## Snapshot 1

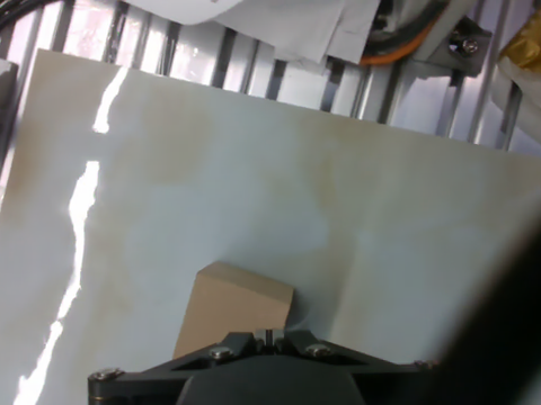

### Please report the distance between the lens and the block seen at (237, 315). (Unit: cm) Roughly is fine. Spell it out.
Thirty centimetres

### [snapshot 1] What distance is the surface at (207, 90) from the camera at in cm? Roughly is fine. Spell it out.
Thirty-six centimetres

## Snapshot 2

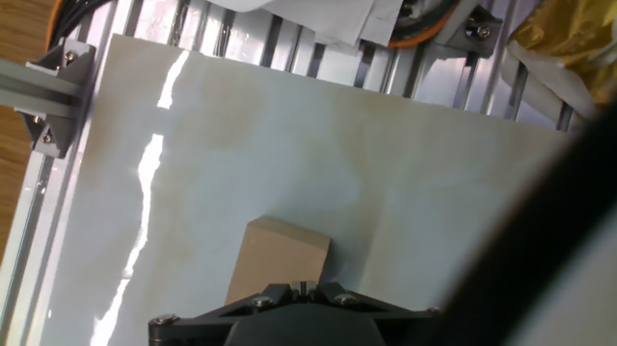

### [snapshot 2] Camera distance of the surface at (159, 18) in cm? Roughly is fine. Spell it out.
Thirty-seven centimetres

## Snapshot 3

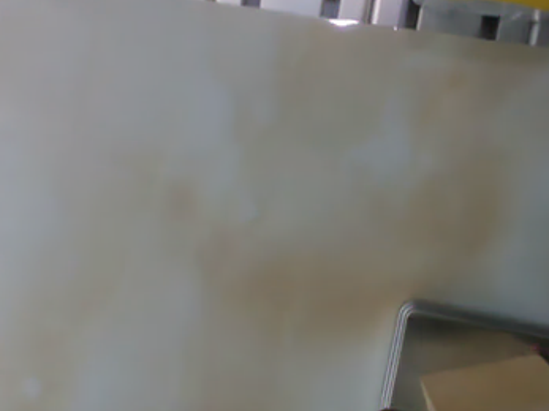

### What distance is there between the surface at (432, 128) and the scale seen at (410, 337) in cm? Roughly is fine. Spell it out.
Eleven centimetres

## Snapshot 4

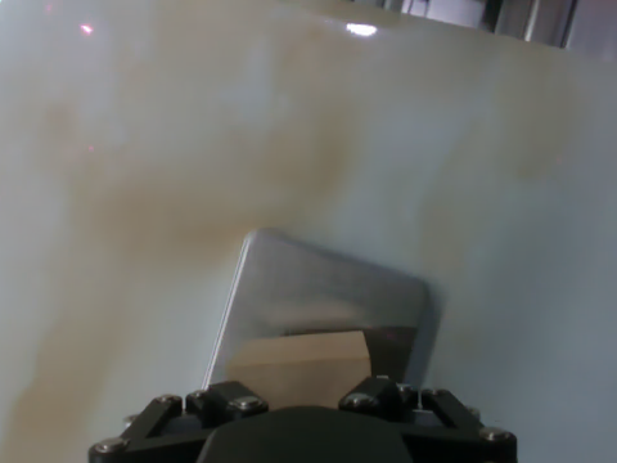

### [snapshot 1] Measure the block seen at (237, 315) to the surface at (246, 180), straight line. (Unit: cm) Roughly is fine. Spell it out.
Ten centimetres

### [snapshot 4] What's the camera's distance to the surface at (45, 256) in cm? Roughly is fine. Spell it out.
Thirty-three centimetres

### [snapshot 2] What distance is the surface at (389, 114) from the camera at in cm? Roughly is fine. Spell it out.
Thirty-five centimetres

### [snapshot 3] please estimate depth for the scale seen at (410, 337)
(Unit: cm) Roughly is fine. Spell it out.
Thirty-six centimetres

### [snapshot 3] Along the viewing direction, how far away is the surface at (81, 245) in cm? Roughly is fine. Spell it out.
Thirty-eight centimetres

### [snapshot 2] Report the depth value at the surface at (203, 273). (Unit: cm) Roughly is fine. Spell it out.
Thirty-six centimetres

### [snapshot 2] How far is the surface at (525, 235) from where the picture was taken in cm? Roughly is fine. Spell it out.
Thirty-four centimetres

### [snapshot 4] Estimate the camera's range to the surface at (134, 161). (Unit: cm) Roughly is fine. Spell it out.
Thirty-three centimetres

